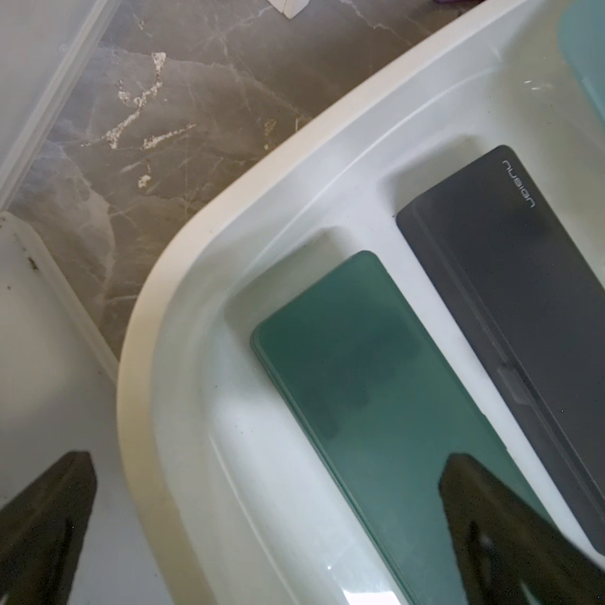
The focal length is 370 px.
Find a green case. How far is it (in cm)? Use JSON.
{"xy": [377, 397], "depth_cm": 16.3}
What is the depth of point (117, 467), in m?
0.136
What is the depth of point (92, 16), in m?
0.192
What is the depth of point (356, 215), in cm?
20.5
